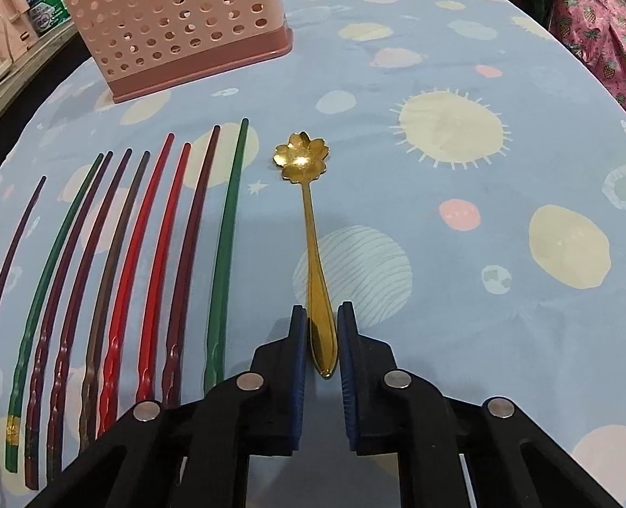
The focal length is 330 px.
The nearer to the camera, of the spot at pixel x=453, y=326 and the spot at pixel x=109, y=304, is the spot at pixel x=453, y=326.
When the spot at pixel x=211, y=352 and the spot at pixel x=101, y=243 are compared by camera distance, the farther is the spot at pixel x=101, y=243.
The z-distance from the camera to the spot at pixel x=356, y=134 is 179 mm.
